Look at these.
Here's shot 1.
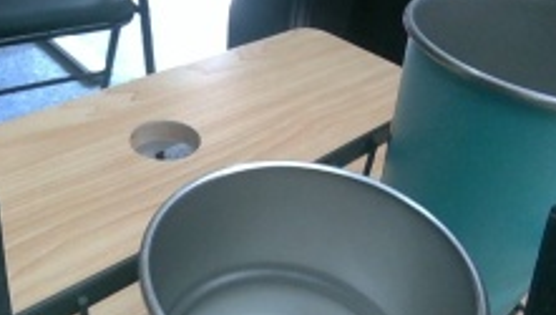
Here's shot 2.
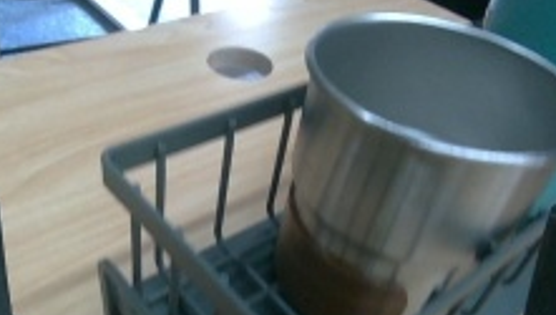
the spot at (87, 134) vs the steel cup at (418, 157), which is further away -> spot at (87, 134)
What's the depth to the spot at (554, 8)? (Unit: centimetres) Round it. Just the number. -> 20
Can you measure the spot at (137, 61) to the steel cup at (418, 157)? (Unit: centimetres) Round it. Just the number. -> 31
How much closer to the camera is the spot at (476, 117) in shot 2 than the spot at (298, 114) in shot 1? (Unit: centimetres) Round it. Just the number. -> 24
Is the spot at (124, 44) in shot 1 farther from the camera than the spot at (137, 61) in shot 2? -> yes
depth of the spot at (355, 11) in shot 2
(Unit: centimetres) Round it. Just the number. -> 53
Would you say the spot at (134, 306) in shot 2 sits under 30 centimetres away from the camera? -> yes
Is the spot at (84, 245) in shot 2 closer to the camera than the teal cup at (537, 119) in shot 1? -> no
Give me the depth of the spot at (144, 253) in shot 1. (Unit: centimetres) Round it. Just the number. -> 12
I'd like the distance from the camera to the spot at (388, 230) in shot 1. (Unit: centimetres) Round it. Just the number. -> 16
